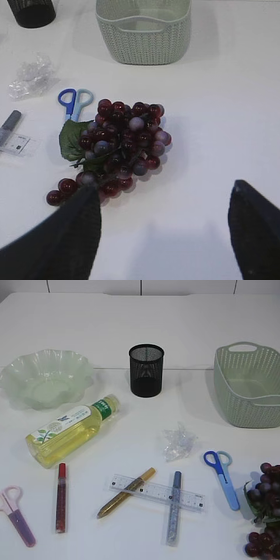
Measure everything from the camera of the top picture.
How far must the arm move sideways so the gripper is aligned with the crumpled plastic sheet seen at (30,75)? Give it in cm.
Left 21.7 cm
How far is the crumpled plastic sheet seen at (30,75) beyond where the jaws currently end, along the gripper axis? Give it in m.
0.387 m
